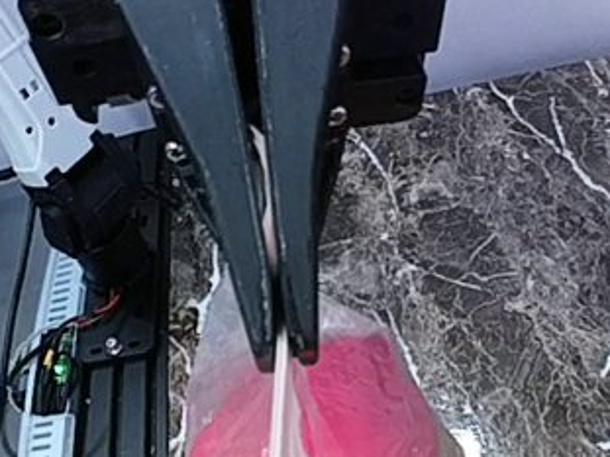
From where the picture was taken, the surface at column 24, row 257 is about 644 millimeters away.
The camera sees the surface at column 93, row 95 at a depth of 163 millimeters.
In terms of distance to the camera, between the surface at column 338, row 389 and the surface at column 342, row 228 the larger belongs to the surface at column 342, row 228.
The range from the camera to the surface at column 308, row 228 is 122 millimeters.
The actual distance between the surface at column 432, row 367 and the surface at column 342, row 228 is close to 164 millimeters.
